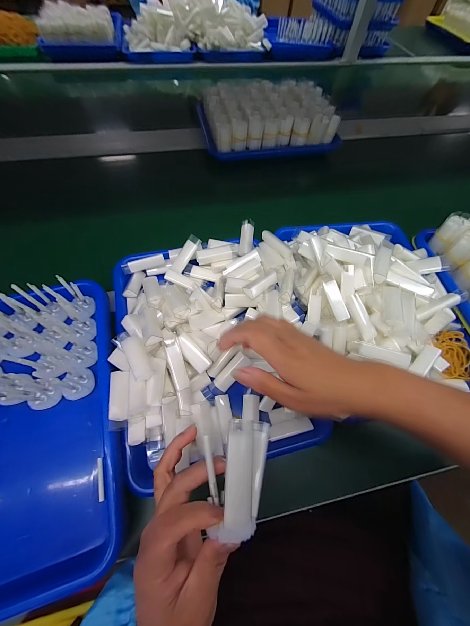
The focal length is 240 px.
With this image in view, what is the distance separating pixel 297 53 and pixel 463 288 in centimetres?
101.2

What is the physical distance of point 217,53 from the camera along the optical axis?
0.84 m

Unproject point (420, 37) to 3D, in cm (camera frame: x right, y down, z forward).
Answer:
(81.9, -122.1, 107.5)

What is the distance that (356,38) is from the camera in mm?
838

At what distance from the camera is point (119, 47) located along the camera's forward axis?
0.80 m

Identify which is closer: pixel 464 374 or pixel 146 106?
pixel 464 374

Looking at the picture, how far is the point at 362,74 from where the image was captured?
0.93 meters

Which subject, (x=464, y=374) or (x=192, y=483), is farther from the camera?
(x=464, y=374)

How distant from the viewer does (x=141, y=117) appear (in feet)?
6.52

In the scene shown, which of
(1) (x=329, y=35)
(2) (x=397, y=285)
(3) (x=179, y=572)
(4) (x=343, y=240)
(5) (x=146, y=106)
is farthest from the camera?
(5) (x=146, y=106)

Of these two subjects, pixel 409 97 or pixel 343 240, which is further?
pixel 409 97

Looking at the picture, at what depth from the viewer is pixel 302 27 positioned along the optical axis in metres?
0.85

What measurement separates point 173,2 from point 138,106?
56.51 inches

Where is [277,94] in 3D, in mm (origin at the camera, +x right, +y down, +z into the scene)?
(103, -527, 585)

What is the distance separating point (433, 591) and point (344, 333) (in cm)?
24.6

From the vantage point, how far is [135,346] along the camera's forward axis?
0.950ft

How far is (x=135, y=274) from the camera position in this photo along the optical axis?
15.21 inches

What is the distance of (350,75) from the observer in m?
0.92

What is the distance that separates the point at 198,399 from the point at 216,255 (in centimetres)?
21.5

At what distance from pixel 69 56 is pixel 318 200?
92.1 centimetres

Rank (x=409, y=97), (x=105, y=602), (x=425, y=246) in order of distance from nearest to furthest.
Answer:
(x=105, y=602) < (x=425, y=246) < (x=409, y=97)

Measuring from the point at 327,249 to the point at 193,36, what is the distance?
3.256ft

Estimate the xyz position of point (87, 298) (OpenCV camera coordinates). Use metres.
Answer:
(-0.209, -0.020, 0.345)
